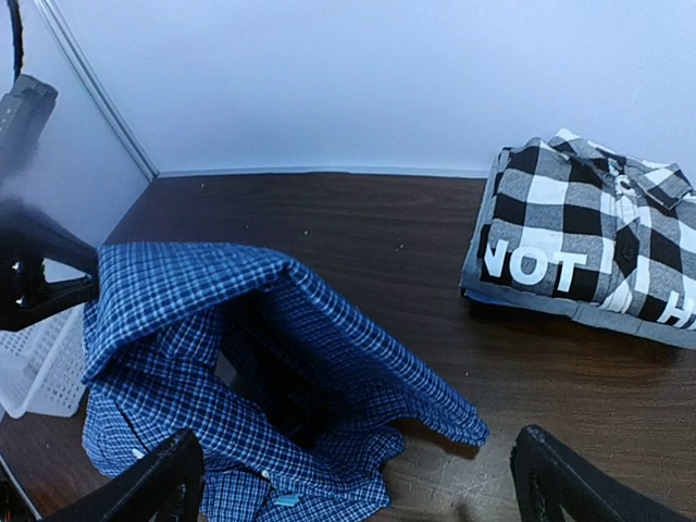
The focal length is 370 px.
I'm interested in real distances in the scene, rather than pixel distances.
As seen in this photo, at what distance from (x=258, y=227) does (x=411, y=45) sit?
35.1cm

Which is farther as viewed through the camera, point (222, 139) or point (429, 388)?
point (222, 139)

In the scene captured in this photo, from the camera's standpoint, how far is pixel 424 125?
51.5cm

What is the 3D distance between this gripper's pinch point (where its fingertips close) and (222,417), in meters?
0.100

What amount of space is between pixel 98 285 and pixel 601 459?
1.364 ft

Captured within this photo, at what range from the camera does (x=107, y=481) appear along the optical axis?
0.339 meters

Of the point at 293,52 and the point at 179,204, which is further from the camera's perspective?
the point at 179,204

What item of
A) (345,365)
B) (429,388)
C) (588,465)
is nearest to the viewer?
(588,465)

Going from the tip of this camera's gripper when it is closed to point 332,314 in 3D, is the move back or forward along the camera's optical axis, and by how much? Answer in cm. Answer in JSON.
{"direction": "forward", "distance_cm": 7.9}

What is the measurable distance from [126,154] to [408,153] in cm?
68.1

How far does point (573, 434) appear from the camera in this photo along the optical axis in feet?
0.899

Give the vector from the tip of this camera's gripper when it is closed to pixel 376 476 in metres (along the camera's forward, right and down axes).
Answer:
(0.192, 0.019, 0.136)

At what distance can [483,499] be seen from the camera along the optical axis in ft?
0.862

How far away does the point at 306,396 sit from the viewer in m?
0.333

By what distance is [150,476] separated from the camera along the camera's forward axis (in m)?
0.065

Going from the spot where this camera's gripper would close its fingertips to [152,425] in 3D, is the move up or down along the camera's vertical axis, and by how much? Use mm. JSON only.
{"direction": "down", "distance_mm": 24}

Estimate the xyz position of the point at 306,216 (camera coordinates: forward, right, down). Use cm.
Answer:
(54.9, -7.1, -6.3)

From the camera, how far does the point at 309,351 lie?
238 mm

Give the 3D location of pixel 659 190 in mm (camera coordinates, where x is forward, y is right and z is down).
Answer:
(286, 318, -71)

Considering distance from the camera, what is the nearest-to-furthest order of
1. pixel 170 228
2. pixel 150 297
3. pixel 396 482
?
1. pixel 150 297
2. pixel 396 482
3. pixel 170 228

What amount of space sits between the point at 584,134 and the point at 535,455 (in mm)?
491

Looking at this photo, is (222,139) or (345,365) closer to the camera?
(345,365)

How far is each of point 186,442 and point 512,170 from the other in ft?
1.214

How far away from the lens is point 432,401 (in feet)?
0.743

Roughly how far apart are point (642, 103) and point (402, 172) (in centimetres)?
37.6

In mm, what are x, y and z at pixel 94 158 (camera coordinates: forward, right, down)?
(681, -596, -231)

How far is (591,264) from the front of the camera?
0.266 metres
